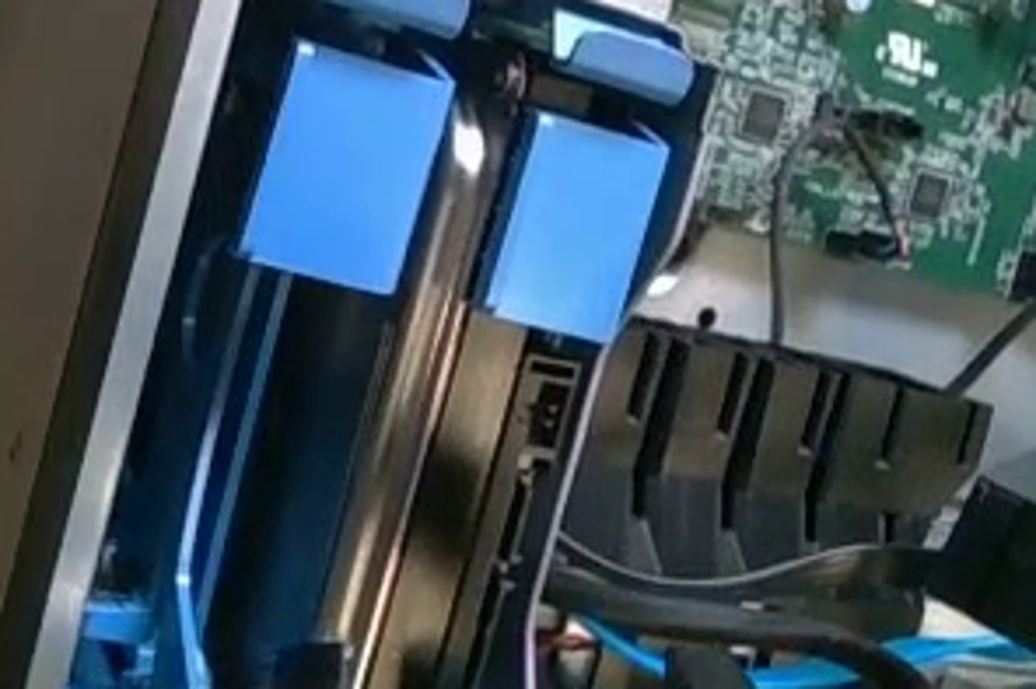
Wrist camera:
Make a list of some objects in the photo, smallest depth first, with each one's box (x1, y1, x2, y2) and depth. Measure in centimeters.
1. black cable: [556, 532, 934, 602]; 22.6 cm
2. black plastic part: [567, 325, 990, 577]; 26.0 cm

